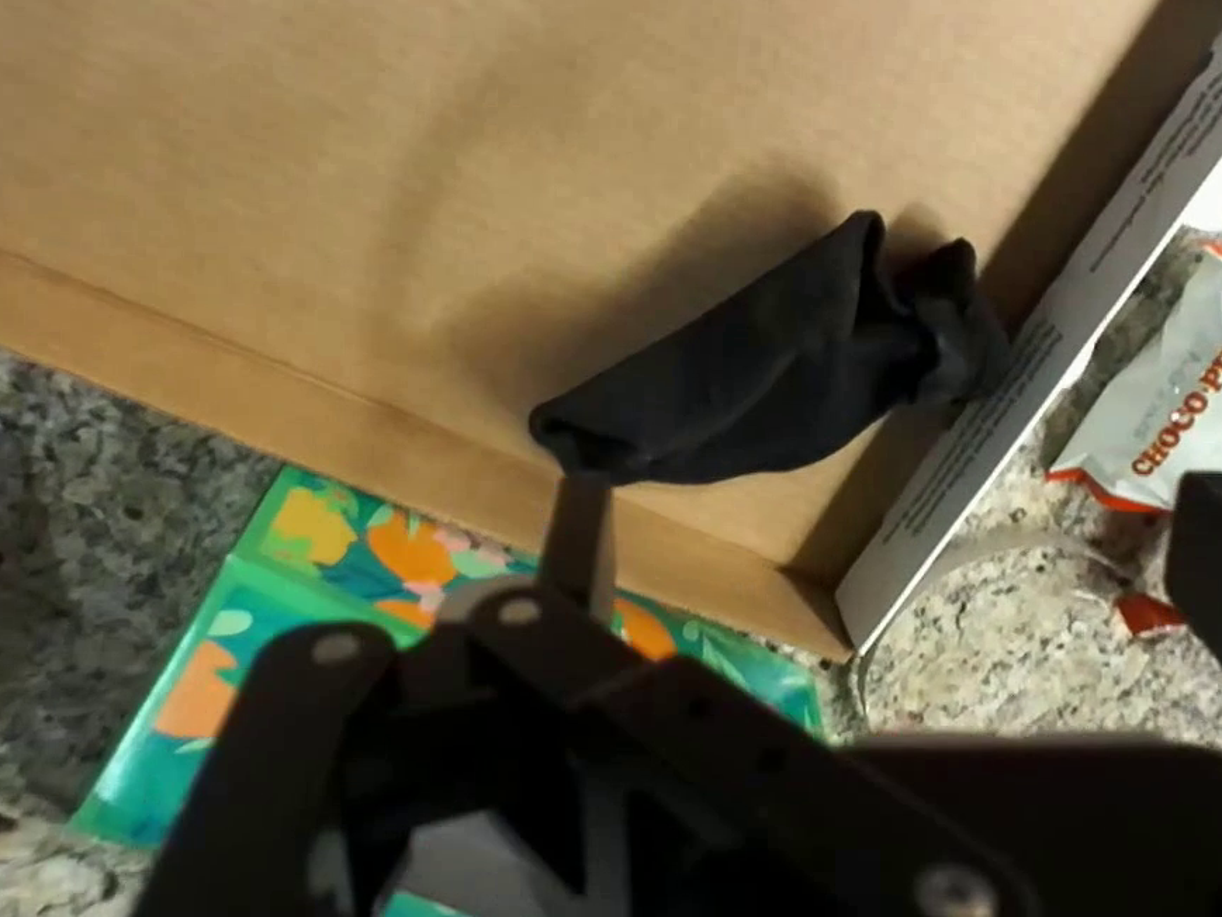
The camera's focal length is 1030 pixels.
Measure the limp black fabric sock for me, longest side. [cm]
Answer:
14.7
